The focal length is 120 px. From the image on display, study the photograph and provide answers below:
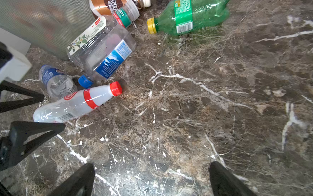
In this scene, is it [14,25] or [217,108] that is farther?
[14,25]

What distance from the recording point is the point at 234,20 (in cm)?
25.9

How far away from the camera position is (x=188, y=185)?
202 millimetres

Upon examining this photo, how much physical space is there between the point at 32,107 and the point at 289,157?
0.625m

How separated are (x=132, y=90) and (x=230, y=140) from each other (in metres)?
0.216

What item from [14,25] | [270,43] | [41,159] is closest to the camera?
[270,43]

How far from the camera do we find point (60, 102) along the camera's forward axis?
259 mm

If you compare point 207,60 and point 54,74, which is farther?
point 54,74

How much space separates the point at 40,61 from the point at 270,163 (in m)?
0.686

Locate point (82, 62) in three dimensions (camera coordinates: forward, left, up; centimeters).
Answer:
(29.5, 18.7, 8.3)

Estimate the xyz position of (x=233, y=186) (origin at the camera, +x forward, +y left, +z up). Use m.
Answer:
(0.070, -0.044, -0.048)

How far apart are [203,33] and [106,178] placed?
35.6 cm

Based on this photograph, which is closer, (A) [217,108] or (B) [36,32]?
(A) [217,108]

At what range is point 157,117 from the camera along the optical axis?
0.248 metres

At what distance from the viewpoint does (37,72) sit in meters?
0.415

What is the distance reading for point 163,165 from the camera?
0.221 m

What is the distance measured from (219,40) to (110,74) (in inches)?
10.12

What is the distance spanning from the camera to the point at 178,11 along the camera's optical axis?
0.232 metres

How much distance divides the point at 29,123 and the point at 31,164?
10.16 inches

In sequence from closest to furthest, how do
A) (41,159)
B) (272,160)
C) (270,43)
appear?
(272,160), (270,43), (41,159)

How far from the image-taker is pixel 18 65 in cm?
13.9

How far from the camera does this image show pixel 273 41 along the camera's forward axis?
227 millimetres

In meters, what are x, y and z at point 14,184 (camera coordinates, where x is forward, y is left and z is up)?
(0.310, 0.394, -0.224)
